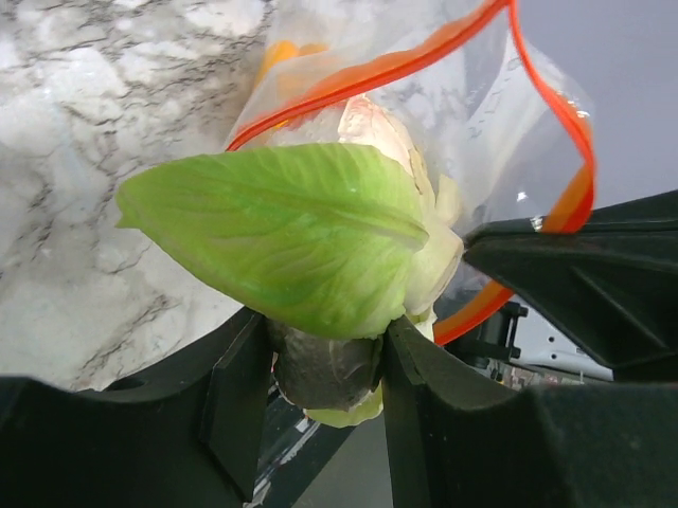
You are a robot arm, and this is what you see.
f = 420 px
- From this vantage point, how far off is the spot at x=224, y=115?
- 31 centimeters
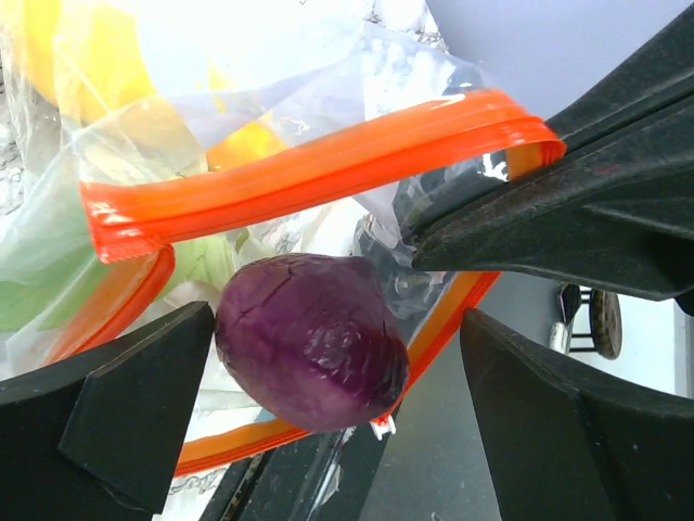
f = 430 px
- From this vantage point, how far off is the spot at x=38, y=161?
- 22 centimeters
